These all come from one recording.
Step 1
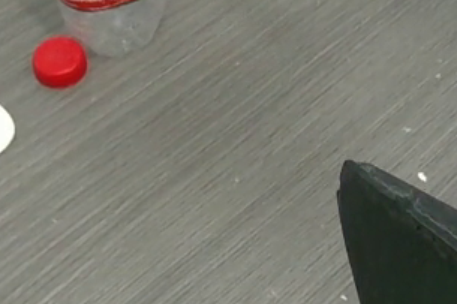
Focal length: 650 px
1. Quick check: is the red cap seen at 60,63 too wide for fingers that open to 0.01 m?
yes
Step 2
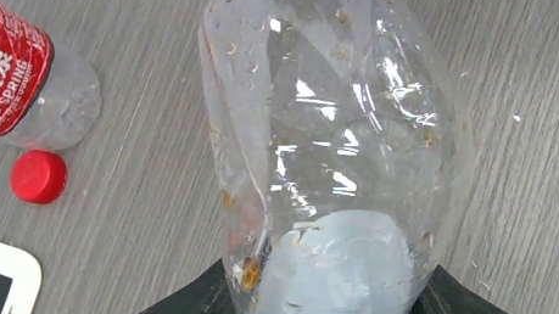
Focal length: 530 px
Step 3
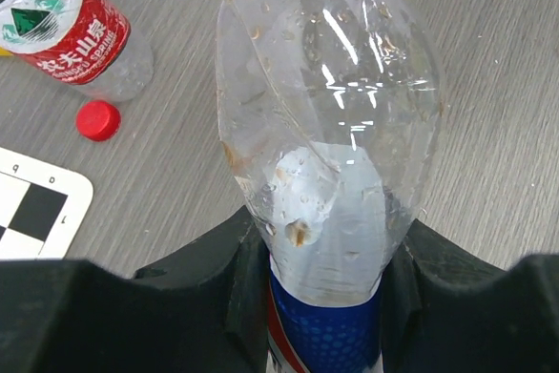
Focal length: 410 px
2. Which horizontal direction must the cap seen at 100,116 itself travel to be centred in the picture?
right
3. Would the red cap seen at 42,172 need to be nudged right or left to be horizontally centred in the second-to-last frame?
right
